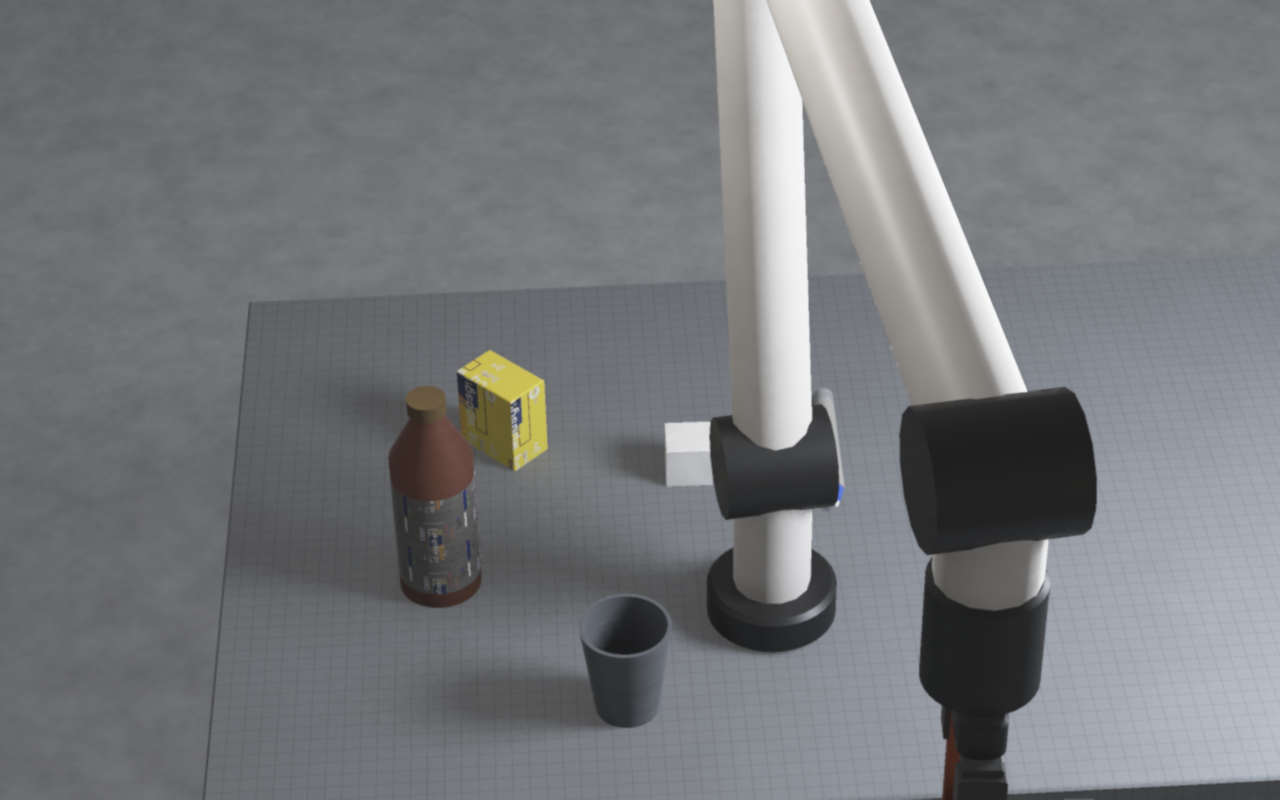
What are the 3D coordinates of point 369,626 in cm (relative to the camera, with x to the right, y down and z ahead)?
(-21.3, 17.8, 219.1)

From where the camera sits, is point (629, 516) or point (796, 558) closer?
point (796, 558)

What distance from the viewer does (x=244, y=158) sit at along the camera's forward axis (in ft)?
12.985

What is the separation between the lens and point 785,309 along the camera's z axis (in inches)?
79.37

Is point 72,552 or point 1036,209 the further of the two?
point 1036,209

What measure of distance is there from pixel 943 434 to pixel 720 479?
692mm

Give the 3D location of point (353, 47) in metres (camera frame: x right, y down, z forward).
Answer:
(-0.431, -0.530, 4.190)

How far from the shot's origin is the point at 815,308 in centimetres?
250.8

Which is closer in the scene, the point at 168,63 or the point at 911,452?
the point at 911,452

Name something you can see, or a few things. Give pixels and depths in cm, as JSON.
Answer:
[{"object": "block", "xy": [687, 454], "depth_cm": 229.6}, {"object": "cup", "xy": [626, 656], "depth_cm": 203.9}]

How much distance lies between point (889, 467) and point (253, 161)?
183.1cm

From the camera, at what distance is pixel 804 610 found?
84.44 inches

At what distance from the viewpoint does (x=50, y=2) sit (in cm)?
431.0

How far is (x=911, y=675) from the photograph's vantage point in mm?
2137

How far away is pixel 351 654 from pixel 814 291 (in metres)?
0.605

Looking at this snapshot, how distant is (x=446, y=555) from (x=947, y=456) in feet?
2.728

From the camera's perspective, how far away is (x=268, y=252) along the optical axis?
377.6 cm

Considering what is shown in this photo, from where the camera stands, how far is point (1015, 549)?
4.729 feet
